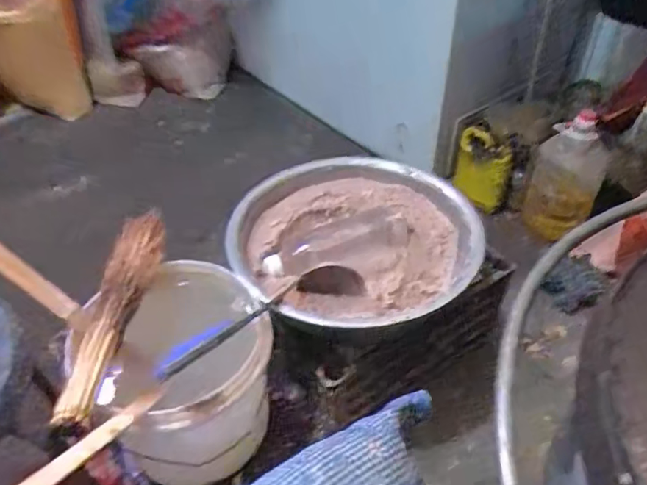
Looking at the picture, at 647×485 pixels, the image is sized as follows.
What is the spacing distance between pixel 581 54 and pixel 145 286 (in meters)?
1.295

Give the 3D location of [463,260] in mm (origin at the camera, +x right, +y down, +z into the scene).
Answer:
(240, 31, 890)

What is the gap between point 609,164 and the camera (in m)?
1.261

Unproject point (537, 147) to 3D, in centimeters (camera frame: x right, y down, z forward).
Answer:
(53.4, -23.7, 128.5)

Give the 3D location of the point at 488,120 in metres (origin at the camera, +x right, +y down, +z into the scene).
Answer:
(0.422, -0.312, 1.326)

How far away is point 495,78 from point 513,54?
0.075m

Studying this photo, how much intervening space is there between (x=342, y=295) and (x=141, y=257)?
0.315 m

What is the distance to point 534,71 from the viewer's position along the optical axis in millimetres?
1423

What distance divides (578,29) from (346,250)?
941 millimetres

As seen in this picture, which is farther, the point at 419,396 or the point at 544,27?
the point at 544,27

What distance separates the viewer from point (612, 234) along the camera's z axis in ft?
3.955

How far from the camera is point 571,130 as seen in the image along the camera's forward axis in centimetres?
123.1

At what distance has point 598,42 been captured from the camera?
4.586 ft

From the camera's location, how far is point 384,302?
2.857 ft

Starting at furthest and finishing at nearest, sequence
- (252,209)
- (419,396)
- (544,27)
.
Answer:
(544,27)
(252,209)
(419,396)

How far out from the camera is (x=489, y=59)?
133.4cm

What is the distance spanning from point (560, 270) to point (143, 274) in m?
0.910

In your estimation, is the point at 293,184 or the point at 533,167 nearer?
the point at 293,184

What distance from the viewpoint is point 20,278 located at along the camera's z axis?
29.18 inches

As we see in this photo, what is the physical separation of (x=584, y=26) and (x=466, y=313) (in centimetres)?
86.1

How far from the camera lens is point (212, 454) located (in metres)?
0.752

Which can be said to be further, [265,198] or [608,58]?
[608,58]

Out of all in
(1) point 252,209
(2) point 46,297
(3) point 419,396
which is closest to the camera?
(3) point 419,396
